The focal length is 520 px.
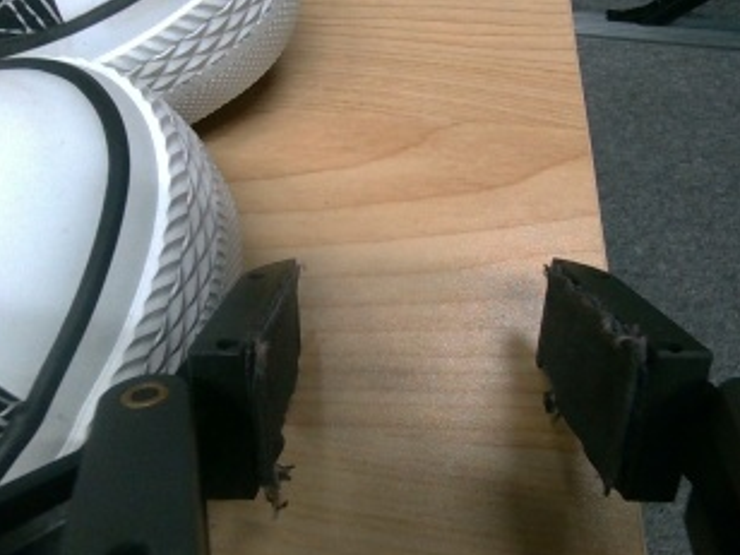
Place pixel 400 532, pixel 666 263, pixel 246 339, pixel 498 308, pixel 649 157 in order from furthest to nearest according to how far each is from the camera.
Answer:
pixel 649 157, pixel 666 263, pixel 498 308, pixel 400 532, pixel 246 339

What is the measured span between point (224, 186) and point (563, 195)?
8.2cm

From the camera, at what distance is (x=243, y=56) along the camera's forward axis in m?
0.124

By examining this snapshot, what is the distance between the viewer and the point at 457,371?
0.108 metres

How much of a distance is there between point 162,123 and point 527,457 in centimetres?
9.0

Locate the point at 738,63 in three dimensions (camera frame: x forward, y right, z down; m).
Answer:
(1.086, 0.772, -0.448)

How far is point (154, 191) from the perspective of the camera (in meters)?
0.082

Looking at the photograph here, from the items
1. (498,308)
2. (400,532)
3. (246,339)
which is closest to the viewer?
(246,339)

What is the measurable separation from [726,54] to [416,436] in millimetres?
1346

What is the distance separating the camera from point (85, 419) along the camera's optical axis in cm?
7.2

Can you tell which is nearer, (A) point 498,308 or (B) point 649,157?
(A) point 498,308

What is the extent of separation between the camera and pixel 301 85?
15.2cm

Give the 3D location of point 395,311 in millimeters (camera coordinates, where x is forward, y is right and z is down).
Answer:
(115, 6, 7)

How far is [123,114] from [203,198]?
18 millimetres

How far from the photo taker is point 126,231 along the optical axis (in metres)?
0.077

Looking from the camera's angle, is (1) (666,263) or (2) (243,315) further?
(1) (666,263)

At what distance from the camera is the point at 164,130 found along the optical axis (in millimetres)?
88

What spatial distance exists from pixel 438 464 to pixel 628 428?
0.133ft

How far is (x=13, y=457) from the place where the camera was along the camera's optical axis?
0.067 meters

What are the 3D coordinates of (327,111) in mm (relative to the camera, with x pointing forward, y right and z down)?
(147, -12, -47)

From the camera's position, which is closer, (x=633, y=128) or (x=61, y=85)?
(x=61, y=85)

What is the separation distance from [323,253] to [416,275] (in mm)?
23

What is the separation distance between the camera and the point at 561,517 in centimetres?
9.4
